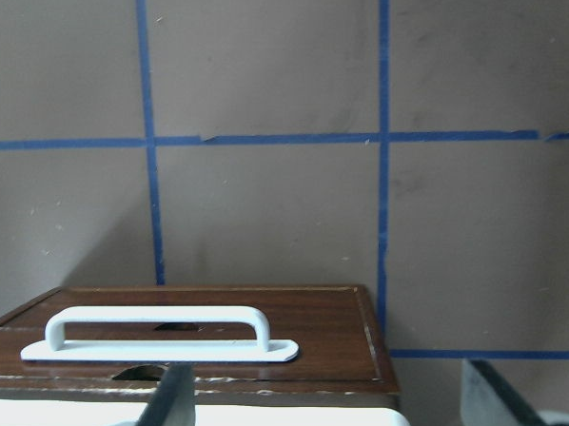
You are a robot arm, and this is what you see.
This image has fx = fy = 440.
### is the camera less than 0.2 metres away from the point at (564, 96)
no

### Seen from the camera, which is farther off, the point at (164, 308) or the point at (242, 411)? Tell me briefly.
The point at (164, 308) is further away.

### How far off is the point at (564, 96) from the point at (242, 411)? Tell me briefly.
approx 0.412 metres

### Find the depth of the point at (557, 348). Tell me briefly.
Its depth is about 0.471 metres.

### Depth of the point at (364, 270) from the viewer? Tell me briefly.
Its depth is about 0.472 metres.

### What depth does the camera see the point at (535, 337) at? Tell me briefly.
It's about 0.470 metres away.

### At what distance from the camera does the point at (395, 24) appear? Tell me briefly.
0.428 metres from the camera.

